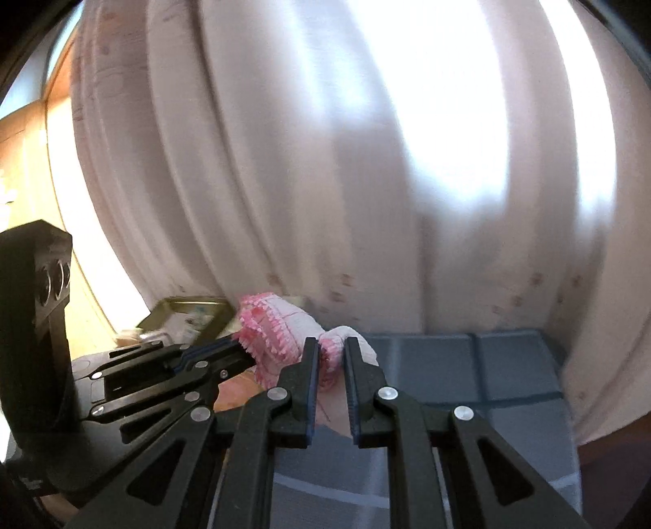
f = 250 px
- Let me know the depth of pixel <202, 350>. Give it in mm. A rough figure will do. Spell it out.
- one hundred thirty-five millimetres
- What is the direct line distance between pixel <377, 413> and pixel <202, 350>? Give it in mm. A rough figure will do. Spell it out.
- one hundred eleven millimetres
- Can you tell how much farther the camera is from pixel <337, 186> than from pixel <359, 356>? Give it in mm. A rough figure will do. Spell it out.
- one hundred twenty-two millimetres
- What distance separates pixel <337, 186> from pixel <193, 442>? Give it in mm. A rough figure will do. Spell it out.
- two hundred twenty-eight millimetres
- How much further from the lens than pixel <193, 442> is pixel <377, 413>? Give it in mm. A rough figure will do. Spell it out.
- twenty-one millimetres
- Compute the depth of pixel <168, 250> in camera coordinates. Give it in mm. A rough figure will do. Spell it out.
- three hundred forty-one millimetres
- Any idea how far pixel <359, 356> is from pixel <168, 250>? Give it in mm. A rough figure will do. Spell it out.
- three hundred sixty-five millimetres
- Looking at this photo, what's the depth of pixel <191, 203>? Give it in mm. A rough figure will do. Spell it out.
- two hundred eighty-four millimetres
